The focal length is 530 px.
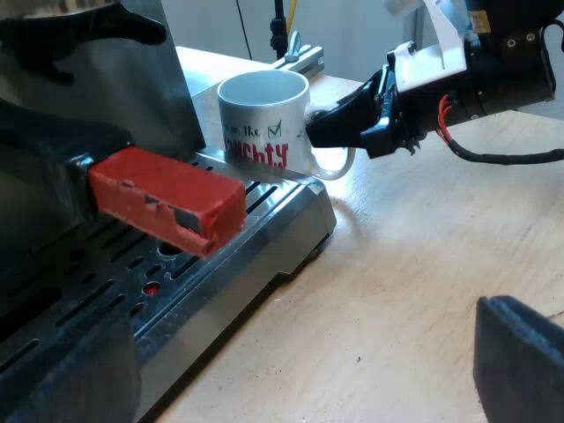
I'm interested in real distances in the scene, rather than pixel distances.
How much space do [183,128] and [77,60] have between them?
4.61 inches

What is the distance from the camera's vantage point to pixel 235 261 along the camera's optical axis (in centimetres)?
34.3

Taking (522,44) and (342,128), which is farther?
(342,128)

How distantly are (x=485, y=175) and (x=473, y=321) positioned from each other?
18.9 centimetres

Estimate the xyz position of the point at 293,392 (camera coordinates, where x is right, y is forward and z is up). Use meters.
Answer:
(0.002, 0.323, -0.101)

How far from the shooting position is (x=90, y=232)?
373 millimetres

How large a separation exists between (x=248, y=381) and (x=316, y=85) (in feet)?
1.507

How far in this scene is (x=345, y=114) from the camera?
43.1 cm

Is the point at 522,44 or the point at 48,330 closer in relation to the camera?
the point at 48,330

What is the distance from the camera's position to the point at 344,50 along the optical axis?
141.6cm

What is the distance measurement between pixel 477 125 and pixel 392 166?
0.128 m

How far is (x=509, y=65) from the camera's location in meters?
0.350

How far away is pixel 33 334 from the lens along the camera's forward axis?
0.299 metres

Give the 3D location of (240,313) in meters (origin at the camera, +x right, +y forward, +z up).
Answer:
(-0.032, 0.350, -0.058)

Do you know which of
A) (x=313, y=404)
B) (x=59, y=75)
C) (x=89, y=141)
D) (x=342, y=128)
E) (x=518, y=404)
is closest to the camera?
(x=518, y=404)

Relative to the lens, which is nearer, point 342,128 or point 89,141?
point 89,141

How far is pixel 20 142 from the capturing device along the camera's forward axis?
0.176 metres

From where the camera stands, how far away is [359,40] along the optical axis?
1372 mm

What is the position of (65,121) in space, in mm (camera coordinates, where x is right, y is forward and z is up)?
(-75, 181, 35)

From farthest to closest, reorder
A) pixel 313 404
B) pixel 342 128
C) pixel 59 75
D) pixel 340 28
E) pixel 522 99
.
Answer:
pixel 340 28 > pixel 342 128 > pixel 522 99 > pixel 313 404 > pixel 59 75

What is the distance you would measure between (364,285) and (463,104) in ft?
0.478

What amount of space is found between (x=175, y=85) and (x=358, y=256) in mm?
194

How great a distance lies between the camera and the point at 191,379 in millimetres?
335
